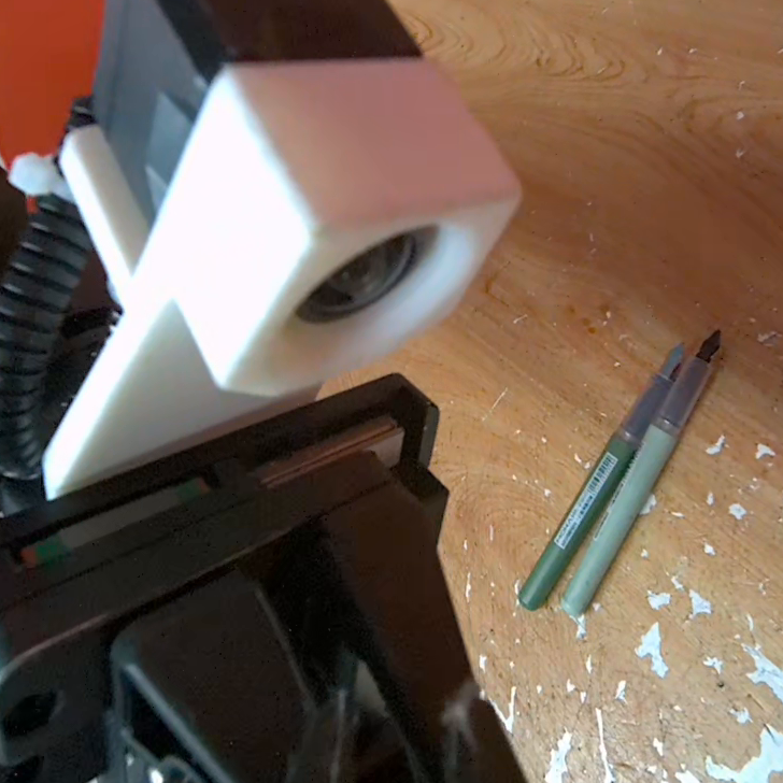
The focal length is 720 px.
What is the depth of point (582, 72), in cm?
40.4
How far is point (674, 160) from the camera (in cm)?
34.0
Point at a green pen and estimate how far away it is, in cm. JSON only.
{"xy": [610, 466], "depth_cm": 30.3}
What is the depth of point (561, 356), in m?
0.353
